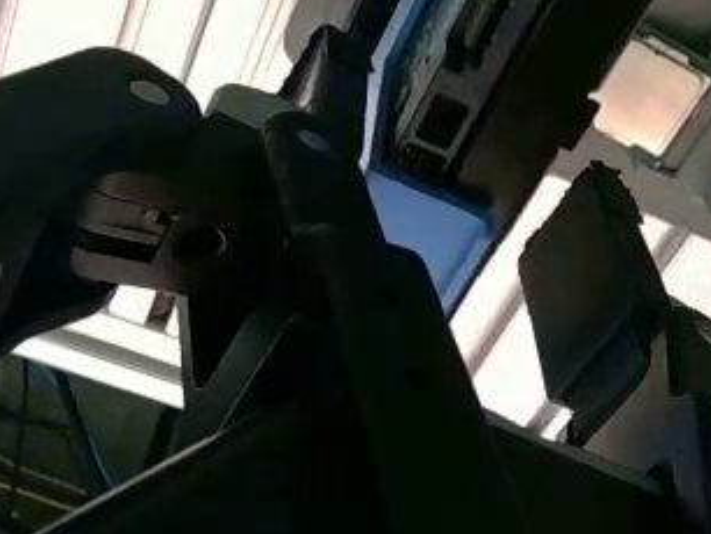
Range to the spot at pixel 433,121 (m)? -> about 0.133m
I'm trying to figure out how much farther back the spot at pixel 691,84 is than the spot at pixel 296,110. Any idea (m)? -> about 0.146m
Which one is more distant from the lens: the spot at pixel 695,175 or the spot at pixel 533,249? -> the spot at pixel 695,175
How far off is the spot at pixel 314,68 from whoever took this picture (m)? -> about 0.142m
Estimate the distance between the camera and the spot at pixel 621,207. Use m. -> about 0.140m
